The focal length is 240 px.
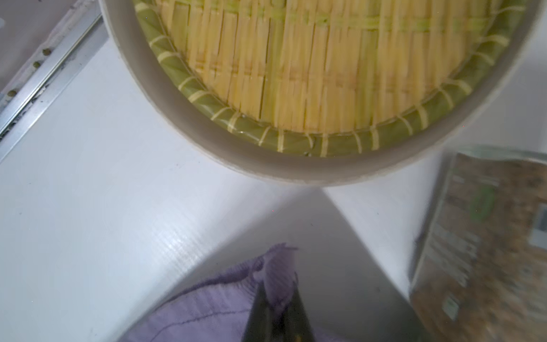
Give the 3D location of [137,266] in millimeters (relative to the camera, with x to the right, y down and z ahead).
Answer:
(-85, 55, 154)

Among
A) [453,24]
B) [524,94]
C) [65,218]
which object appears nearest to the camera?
[453,24]

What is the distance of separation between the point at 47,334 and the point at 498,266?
254mm

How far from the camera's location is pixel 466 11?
10.2 cm

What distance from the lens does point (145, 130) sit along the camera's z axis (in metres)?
0.141

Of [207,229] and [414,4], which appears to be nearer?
[414,4]

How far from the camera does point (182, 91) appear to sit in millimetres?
109

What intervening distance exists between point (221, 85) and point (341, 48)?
0.060 m

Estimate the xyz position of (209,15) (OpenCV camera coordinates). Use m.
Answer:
(-0.031, -0.070, 0.111)

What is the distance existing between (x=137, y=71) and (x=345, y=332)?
178 mm

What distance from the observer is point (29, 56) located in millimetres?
185

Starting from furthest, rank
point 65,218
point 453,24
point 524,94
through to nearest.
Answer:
point 65,218
point 524,94
point 453,24

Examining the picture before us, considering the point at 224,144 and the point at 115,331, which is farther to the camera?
the point at 115,331

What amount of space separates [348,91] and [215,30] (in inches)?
2.74

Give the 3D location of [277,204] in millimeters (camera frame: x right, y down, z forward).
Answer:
(2, 18, 142)

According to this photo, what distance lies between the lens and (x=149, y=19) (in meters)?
0.106

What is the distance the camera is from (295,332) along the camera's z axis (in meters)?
0.071

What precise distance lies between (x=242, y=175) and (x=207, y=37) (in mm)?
70

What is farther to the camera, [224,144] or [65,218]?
[65,218]

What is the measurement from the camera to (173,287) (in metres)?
0.154

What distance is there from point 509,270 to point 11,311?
276 millimetres

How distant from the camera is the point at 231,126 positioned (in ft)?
0.356

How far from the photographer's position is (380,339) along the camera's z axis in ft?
0.494
